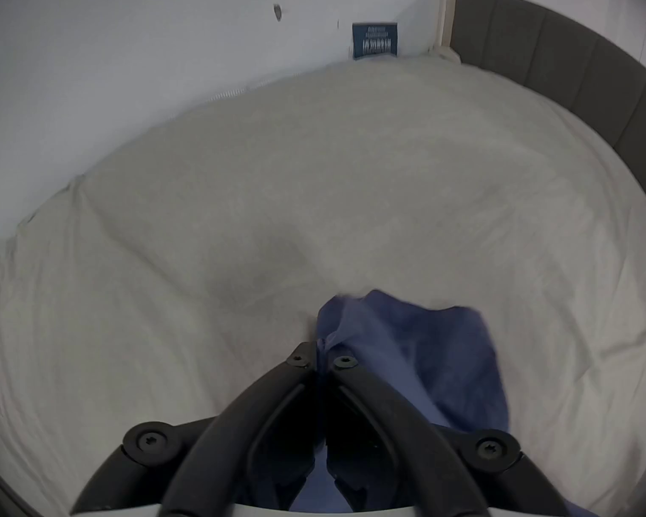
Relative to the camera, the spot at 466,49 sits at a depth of 18.9 inches.
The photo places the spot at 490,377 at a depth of 5.9 inches.
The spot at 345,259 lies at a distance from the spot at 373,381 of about 6.2 inches.
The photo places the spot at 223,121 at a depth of 15.3 inches.
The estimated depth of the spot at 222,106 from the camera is 16.9 inches.
